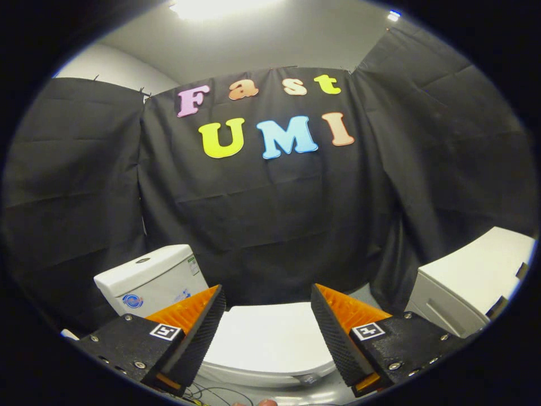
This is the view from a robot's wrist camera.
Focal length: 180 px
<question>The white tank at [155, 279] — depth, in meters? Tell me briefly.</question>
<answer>The depth of the white tank at [155, 279] is 0.41 meters.</answer>
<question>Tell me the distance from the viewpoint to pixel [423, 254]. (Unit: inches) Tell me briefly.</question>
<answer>Measured from the camera, pixel [423, 254] is 28 inches away.</answer>
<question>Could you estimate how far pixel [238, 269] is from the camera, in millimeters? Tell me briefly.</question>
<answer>Pixel [238, 269] sits 1156 millimeters from the camera.</answer>
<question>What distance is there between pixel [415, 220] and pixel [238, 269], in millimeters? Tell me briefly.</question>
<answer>Pixel [415, 220] and pixel [238, 269] sit about 1179 millimeters from each other.</answer>
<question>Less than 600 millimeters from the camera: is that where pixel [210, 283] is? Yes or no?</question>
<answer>no</answer>
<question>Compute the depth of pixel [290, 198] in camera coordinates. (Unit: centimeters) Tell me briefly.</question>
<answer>In camera coordinates, pixel [290, 198] has a depth of 111 centimeters.</answer>
